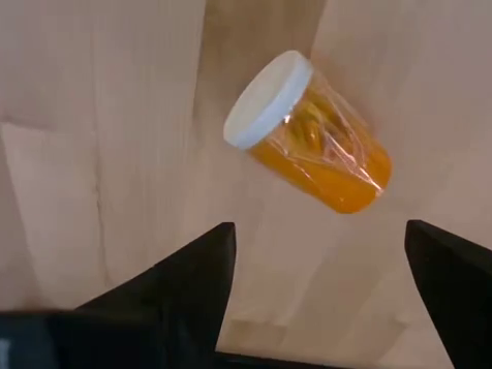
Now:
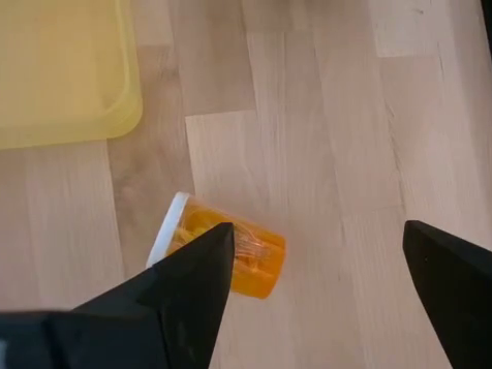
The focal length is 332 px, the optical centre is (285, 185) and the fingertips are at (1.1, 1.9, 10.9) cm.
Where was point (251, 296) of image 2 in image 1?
[330, 207]
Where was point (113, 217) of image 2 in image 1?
[196, 34]
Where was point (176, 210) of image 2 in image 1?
[292, 89]
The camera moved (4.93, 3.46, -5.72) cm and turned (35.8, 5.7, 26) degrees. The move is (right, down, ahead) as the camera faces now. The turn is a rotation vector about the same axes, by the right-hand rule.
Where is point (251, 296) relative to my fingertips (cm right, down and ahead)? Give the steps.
In image 1: (330, 207)
Lens distortion: small
Corrected for the turn = (330, 207) rotated by (-35.8, -5.7, -26) degrees = (366, 425)
Disparity in y = 425 - 296 = 129 px
Pixels from centre = 425 - 185 = 240 px
Depth = (focal length * move down - pixels from centre * move ahead) / disparity = (332 * 3.46 - 240 * (-5.72)) / 129 = (1148.72 - (-1372.8)) / 129 = 2521.52 / 129 = 19.5 cm
Right of the camera = (x - centre x) * depth / focal length = (251 - 285) * 19.5 / 332 = -2.0 cm
Down from the camera = (y - centre y) * depth / focal length = (296 - 185) * 19.5 / 332 = 6.5 cm
Offset = (right, down, depth) - fingertips = (-2.0, 6.5, 19.5) - (1.1, 1.9, 10.9) = (-3.1, 4.6, 8.6) cm
Is that point where the fingertips would close? no
